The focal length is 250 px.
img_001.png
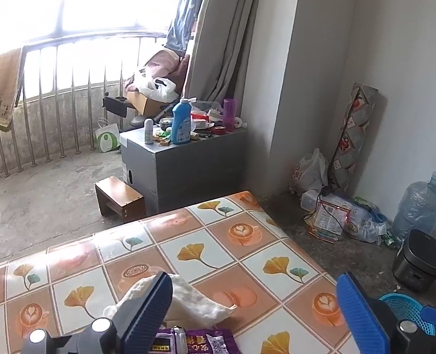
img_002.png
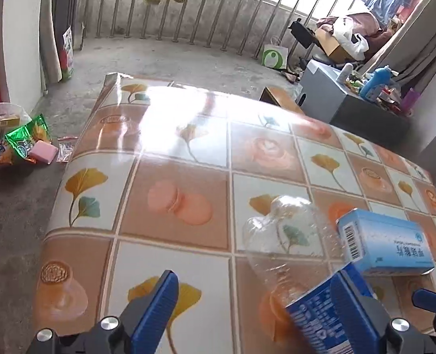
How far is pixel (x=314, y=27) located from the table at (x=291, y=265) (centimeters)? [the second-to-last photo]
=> Somewhere around 129.4 cm.
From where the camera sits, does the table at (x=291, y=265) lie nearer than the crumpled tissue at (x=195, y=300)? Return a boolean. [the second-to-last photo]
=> false
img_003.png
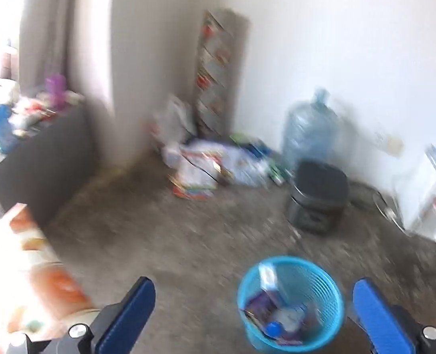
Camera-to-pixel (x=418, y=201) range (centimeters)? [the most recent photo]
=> Its depth is about 91.7 cm.
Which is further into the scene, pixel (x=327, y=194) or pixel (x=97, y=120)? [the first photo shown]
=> Pixel (x=97, y=120).
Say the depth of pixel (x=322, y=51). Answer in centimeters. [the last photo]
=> Its depth is about 103.4 cm.
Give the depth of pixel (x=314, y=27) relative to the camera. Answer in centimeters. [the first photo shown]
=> Close to 110.4 cm.
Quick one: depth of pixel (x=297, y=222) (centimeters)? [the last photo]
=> Somewhere near 93.5 cm.
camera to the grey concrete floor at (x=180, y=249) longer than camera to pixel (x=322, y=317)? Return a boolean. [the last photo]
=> true
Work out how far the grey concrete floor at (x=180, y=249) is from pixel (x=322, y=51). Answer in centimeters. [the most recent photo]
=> Looks like 111.9 cm.
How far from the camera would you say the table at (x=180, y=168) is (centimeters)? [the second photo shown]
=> It's about 25.6 cm away.
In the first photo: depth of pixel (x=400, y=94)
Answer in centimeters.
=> Its depth is about 114.1 cm.
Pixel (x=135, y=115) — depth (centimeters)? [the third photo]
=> Approximately 120.6 cm.
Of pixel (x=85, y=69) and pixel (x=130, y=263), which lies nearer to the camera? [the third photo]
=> Pixel (x=130, y=263) is closest.
